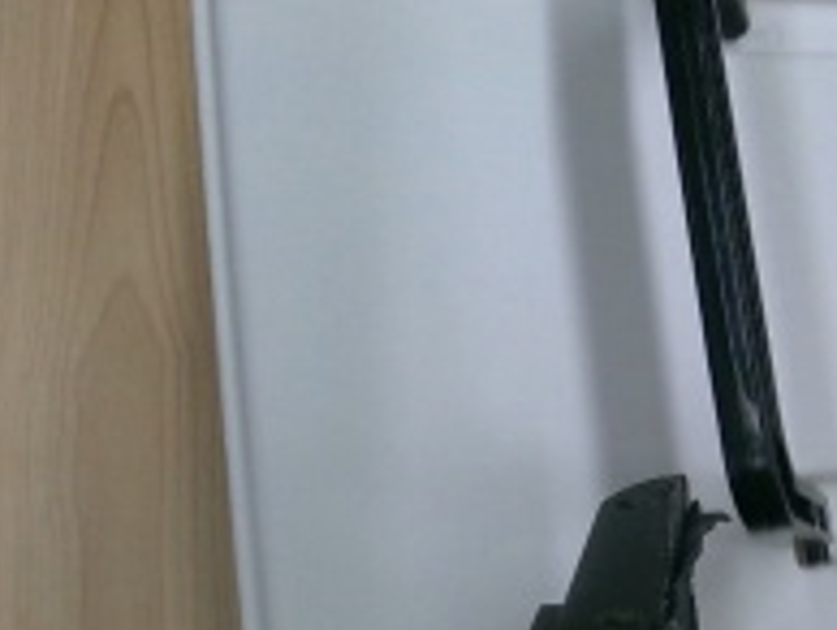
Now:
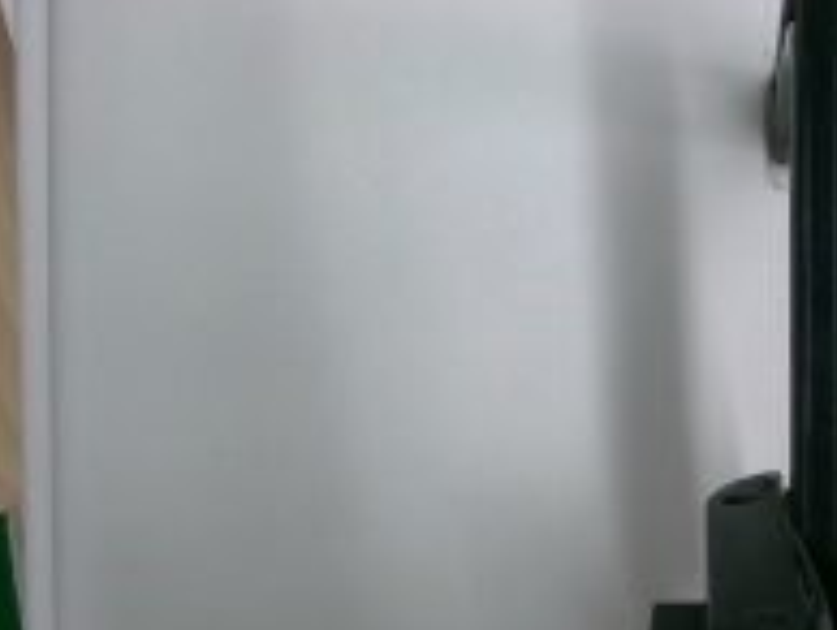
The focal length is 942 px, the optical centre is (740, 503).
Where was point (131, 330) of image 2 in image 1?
out of view
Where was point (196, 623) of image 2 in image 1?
out of view
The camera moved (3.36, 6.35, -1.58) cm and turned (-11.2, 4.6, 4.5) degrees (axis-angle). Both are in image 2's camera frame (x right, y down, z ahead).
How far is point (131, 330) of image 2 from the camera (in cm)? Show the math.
Match in image 1: out of view, so can't triangulate
Estimated depth: about 15.3 cm
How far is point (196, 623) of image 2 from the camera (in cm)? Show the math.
Match in image 1: out of view, so can't triangulate
Estimated depth: about 16.1 cm
